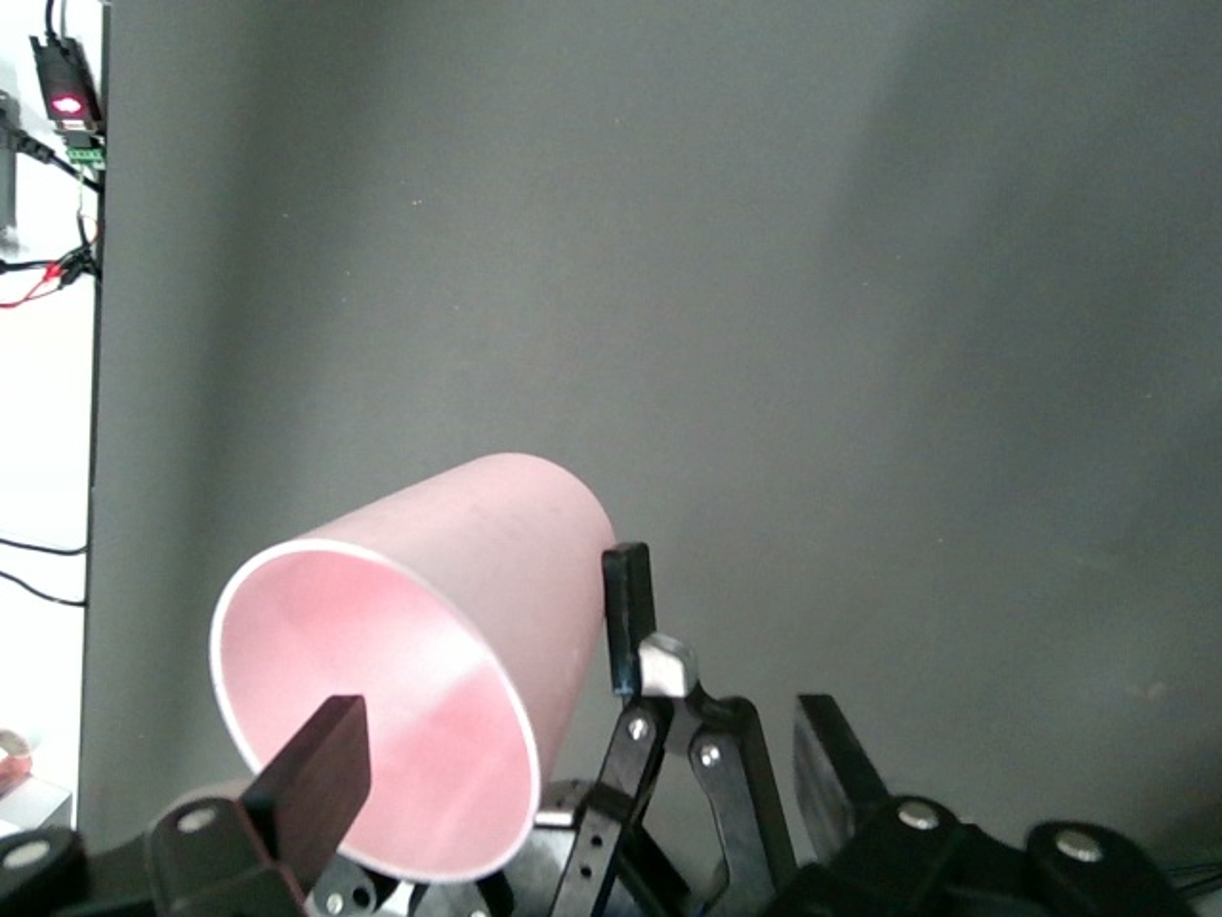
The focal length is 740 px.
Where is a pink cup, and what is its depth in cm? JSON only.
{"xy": [443, 602], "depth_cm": 17.3}
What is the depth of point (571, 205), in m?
0.536
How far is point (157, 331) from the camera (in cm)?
62.7
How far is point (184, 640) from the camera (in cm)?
78.0
